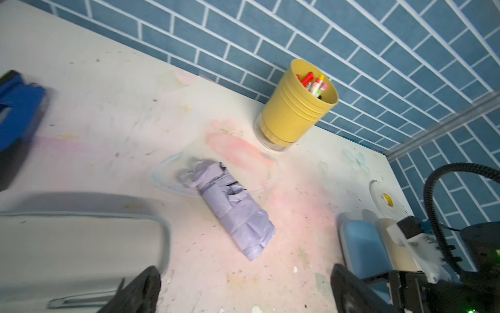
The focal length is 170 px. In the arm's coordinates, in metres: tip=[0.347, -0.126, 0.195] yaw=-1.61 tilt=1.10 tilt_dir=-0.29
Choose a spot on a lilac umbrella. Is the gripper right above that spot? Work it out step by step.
Lilac umbrella: pixel (232, 214)
Going straight down, the gripper lands at: (183, 280)
Gap right in the picture ≈ 0.054 m
Gap up in the picture ≈ 0.081 m
Picture right, in the arm's axes = (cos(yaw), sin(yaw)) = (cos(-1.61), sin(-1.61)) = (-0.039, -0.999)
Picture up, in the arm's axes = (-sin(yaw), cos(yaw)) = (0.999, -0.039)
Move = gap right × picture right + gap up × picture up = 0.054 × (-0.039, -0.999) + 0.081 × (0.999, -0.039) = (0.079, -0.057) m
New position = tip + move = (0.347, -0.126) + (0.079, -0.057) = (0.426, -0.183) m
Distance to move = √(0.079² + (-0.057)²) = 0.097 m
Lined up (within 0.02 m)? 0.097 ≥ 0.02, so no
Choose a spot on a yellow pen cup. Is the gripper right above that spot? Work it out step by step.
Yellow pen cup: pixel (294, 108)
Going straight down, the gripper lands at: (183, 280)
Gap right in the picture ≈ 0.140 m
Gap up in the picture ≈ 0.262 m
Picture right, in the arm's axes = (cos(yaw), sin(yaw)) = (cos(-1.61), sin(-1.61)) = (-0.039, -0.999)
Picture up, in the arm's axes = (-sin(yaw), cos(yaw)) = (0.999, -0.039)
Move = gap right × picture right + gap up × picture up = 0.140 × (-0.039, -0.999) + 0.262 × (0.999, -0.039) = (0.256, -0.150) m
New position = tip + move = (0.347, -0.126) + (0.256, -0.150) = (0.603, -0.276) m
Distance to move = √(0.256² + (-0.150)²) = 0.297 m
Lined up (within 0.02 m)? 0.297 ≥ 0.02, so no
